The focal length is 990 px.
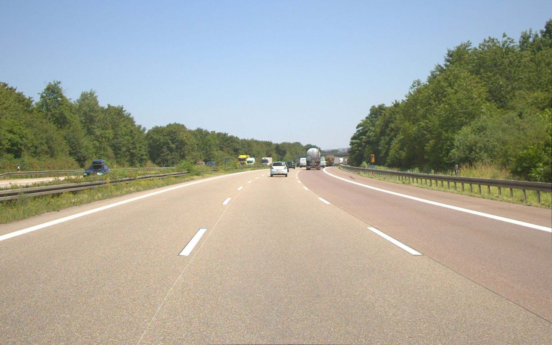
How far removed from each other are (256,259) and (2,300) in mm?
5457

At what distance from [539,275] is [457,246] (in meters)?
4.55

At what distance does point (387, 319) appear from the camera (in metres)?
9.58

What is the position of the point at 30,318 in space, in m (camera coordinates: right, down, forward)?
(-2.40, 1.46, 9.70)

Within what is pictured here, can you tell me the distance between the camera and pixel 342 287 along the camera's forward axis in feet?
39.9

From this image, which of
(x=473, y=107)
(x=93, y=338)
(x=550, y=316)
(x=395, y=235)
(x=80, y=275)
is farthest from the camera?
(x=473, y=107)

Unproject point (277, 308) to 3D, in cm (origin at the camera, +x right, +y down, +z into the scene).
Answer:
(4, 146, 1038)

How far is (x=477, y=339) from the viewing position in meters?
8.56

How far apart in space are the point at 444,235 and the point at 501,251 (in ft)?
11.8

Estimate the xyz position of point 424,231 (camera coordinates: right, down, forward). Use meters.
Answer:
(3.28, 1.35, 21.50)

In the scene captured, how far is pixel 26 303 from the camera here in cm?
1069

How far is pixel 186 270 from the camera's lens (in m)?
13.9

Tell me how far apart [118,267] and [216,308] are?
4.29m

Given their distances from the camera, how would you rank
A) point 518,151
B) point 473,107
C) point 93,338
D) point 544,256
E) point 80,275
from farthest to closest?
point 473,107
point 518,151
point 544,256
point 80,275
point 93,338

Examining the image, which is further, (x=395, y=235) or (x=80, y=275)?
(x=395, y=235)

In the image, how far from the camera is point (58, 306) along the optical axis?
10400mm

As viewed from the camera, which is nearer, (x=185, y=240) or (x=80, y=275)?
(x=80, y=275)

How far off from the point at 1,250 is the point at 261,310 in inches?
335

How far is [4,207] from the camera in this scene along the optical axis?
26.9 m

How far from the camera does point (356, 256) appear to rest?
16.2m

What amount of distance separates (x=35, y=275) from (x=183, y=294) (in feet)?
9.65

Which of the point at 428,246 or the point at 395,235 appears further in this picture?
the point at 395,235

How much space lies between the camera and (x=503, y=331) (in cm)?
898
